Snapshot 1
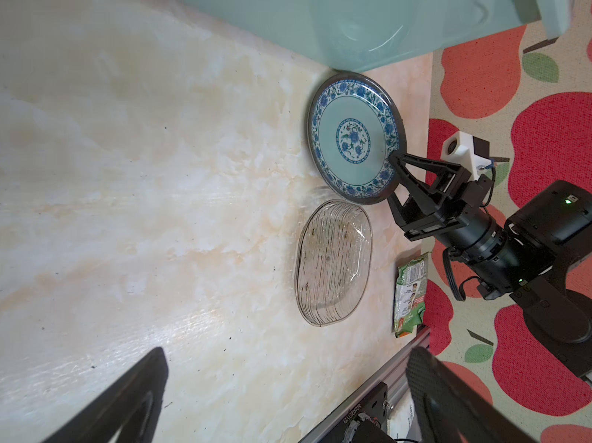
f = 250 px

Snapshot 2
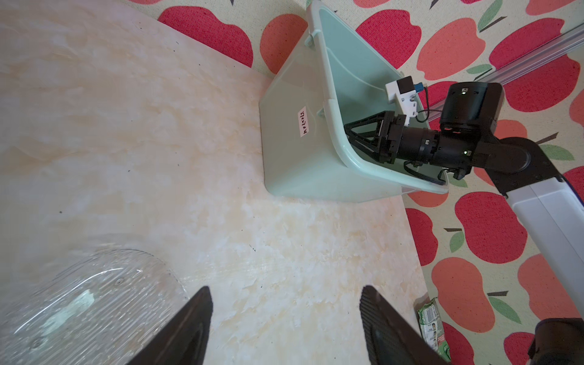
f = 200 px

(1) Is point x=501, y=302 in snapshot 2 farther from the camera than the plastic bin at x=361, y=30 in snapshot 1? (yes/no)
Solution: yes
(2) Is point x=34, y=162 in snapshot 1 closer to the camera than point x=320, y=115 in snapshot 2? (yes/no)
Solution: yes
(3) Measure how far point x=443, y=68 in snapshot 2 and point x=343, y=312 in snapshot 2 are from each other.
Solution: 64 cm
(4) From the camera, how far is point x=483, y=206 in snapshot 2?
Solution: 60 cm
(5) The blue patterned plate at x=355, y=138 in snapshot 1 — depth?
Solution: 34 cm
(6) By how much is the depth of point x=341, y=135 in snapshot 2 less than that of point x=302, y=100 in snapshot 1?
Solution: 5 cm
